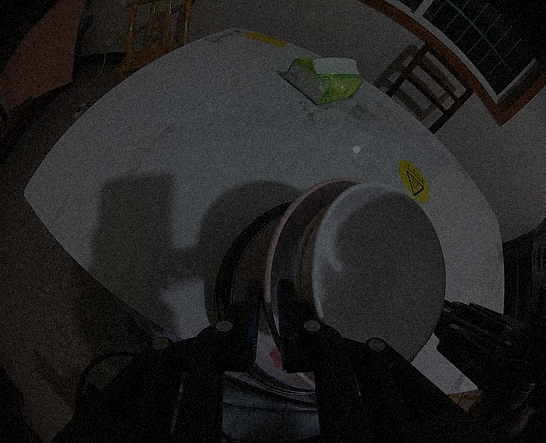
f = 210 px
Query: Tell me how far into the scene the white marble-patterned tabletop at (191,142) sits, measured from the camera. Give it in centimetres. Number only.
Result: 23.7
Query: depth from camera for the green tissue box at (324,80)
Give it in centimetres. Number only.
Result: 28.4
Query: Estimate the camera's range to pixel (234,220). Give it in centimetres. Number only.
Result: 22.0
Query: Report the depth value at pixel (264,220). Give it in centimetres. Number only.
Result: 18.8
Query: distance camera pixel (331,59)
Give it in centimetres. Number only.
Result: 27.3
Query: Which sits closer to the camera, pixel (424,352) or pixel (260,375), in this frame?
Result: pixel (260,375)
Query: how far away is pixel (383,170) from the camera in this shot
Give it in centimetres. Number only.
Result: 31.4
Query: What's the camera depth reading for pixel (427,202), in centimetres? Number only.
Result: 32.9
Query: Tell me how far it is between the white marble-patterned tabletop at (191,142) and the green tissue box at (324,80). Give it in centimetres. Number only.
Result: 24.7
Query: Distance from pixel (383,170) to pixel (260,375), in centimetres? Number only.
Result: 34.6
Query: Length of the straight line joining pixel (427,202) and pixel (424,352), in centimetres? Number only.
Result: 27.9
